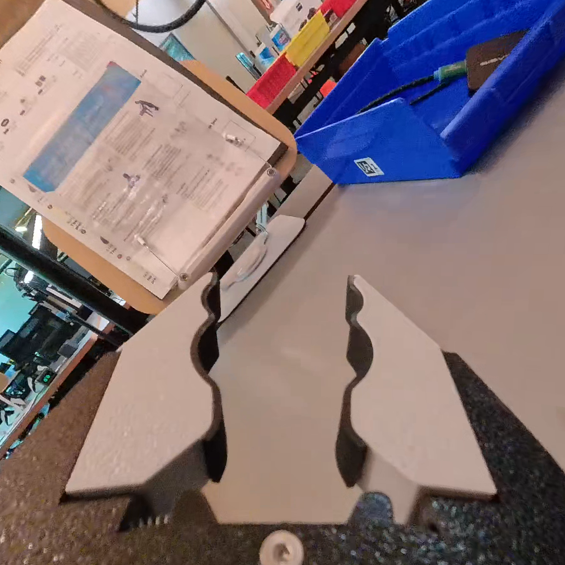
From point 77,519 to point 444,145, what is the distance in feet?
1.19

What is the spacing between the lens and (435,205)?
360mm

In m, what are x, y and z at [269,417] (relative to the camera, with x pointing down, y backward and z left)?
(0.132, -0.326, 0.012)

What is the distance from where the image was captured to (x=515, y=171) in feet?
1.01

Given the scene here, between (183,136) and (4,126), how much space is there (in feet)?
0.85

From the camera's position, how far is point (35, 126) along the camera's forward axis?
530 mm

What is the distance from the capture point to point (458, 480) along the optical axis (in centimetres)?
6.0

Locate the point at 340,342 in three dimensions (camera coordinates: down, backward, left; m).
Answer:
(0.058, -0.327, -0.055)

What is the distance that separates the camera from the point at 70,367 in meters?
1.59

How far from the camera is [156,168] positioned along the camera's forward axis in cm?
52.0

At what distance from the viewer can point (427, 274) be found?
0.30 meters

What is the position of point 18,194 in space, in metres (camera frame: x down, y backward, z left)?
(-0.120, -0.509, 0.369)

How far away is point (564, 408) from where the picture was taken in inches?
6.59

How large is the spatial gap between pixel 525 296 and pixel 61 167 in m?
0.58

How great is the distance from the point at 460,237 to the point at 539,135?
11.6 centimetres

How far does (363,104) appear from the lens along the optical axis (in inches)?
23.30

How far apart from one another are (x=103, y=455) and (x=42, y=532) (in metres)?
0.01
